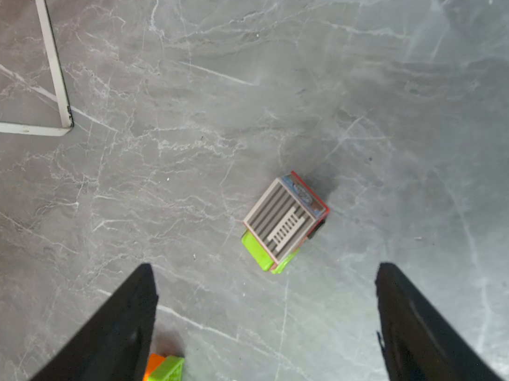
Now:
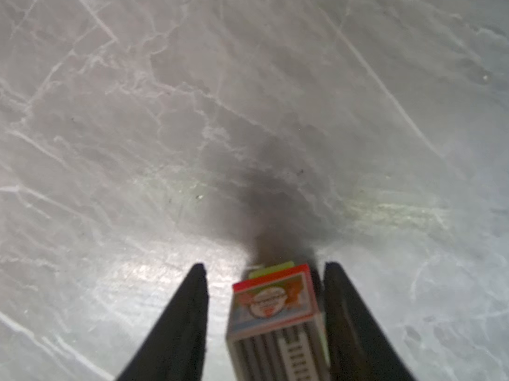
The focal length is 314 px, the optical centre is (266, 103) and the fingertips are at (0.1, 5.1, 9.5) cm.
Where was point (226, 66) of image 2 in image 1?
[156, 112]
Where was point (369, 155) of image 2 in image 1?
[226, 108]
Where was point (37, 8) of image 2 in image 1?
[90, 138]
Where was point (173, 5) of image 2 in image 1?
[130, 102]
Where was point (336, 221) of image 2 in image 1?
[227, 151]
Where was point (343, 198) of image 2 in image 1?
[225, 137]
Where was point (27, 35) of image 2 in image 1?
[90, 151]
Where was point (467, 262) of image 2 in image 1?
[299, 130]
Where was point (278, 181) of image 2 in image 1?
[194, 149]
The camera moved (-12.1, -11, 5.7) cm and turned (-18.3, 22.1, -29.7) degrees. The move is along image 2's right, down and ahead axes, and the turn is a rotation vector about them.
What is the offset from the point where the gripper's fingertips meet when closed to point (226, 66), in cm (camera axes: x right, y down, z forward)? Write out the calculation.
Match in image 1: (156, 112)
Lens distortion: small
Corrected for the turn = (156, 112) rotated by (18.3, -22.1, 29.7) degrees = (22, -115)
Shift in x = 22 - 226 = -204 px
Pixels from centre = 22 - 266 = -244 px
Depth = (focal length * move right - pixels from centre * move ahead) / shift = (314 * (-12.1) - (-244) * 5.7) / (-204) = (-3799.4 - (-1390.8)) / (-204) = -2408.6 / (-204) = 11.8 cm
Right of the camera = (x - centre x) * depth / focal length = (226 - 266) * 11.8 / 314 = -1.5 cm
Down from the camera = (y - centre y) * depth / focal length = (66 - 103) * 11.8 / 314 = -1.4 cm
From the fingertips = (right, down, depth) - fingertips = (-1.5, -1.4, 11.8) - (0.1, 5.1, 9.5) = (-1.6, -6.5, 2.3) cm
Is that point where the fingertips would close? no
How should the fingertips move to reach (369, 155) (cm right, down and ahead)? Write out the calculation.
Match in image 1: (226, 108)
Lens distortion: small
Corrected for the turn = (226, 108) rotated by (18.3, -22.1, 29.7) degrees = (120, -59)
Shift in x = 120 - 369 = -249 px
Pixels from centre = 120 - 266 = -146 px
Depth = (focal length * move right - pixels from centre * move ahead) / shift = (314 * (-12.1) - (-146) * 5.7) / (-249) = (-3799.4 - (-832.2)) / (-249) = -2967.2 / (-249) = 11.9 cm
Right of the camera = (x - centre x) * depth / focal length = (369 - 266) * 11.9 / 314 = 3.9 cm
Down from the camera = (y - centre y) * depth / focal length = (155 - 103) * 11.9 / 314 = 2.0 cm
From the fingertips = (right, down, depth) - fingertips = (3.9, 2.0, 11.9) - (0.1, 5.1, 9.5) = (3.8, -3.1, 2.4) cm
Is that point where the fingertips would close? no
